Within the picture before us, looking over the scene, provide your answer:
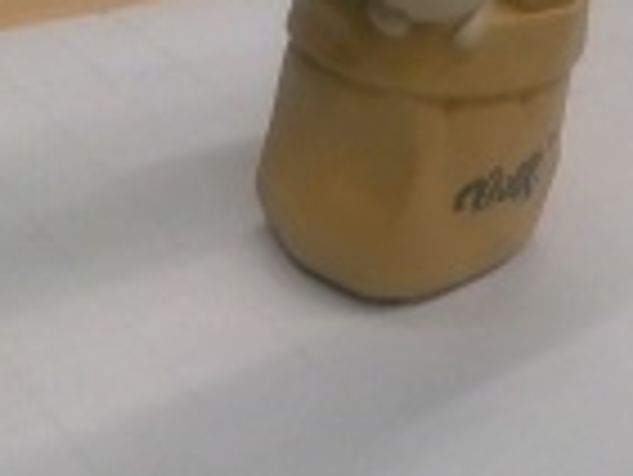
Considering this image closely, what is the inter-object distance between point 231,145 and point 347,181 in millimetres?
90

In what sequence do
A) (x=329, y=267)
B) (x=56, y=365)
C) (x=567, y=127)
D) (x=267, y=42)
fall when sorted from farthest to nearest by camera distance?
(x=267, y=42), (x=567, y=127), (x=329, y=267), (x=56, y=365)

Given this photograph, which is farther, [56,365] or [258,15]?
[258,15]

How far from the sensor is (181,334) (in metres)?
0.243

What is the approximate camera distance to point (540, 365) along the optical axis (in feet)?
0.801

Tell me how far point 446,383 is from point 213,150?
4.84 inches

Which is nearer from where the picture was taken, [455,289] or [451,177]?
[451,177]

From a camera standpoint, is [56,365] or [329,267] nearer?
[56,365]

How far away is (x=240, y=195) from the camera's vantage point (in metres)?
0.298

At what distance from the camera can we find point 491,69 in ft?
0.745

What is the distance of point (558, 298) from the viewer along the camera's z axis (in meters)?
0.268

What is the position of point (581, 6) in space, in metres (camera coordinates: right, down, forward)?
(0.066, -0.058, 0.243)

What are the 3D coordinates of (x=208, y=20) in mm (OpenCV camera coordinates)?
(-45, -91, 406)

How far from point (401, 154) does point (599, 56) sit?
0.211 m

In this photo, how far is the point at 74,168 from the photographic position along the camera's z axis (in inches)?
11.91

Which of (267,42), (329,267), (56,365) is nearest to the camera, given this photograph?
(56,365)

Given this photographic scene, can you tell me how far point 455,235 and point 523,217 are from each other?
0.085ft

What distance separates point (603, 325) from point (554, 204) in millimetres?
61

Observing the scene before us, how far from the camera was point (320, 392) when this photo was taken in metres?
0.230

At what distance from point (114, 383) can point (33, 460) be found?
27mm

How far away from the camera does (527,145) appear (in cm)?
24.9

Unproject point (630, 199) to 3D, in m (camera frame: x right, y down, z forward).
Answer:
(0.102, -0.012, 0.315)

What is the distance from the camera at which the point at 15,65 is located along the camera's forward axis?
0.357m
